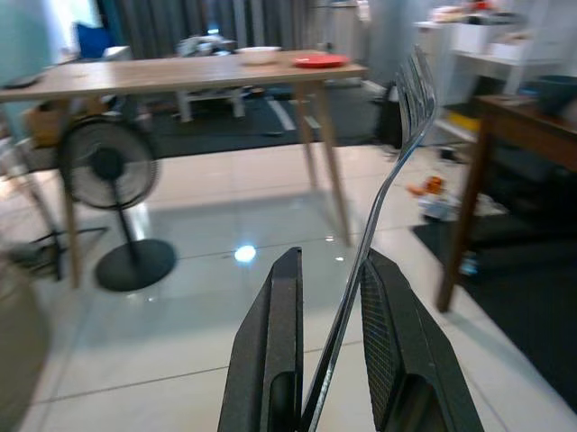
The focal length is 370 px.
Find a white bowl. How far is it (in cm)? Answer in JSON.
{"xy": [259, 54], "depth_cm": 121.3}
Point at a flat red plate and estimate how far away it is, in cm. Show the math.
Location: (321, 61)
Edge pixels: (293, 60), (348, 60)
Size in the image = 348 - 293 = 55 px
Real size ≈ 17.5 cm
Depth = focal length × real size / size in the image = 370 × 17.5 / 55 = 117.7 cm
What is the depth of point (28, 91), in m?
0.959
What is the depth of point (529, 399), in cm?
87.2
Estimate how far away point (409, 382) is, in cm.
6.7
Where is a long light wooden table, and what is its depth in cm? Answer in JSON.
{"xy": [161, 77], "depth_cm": 108.4}
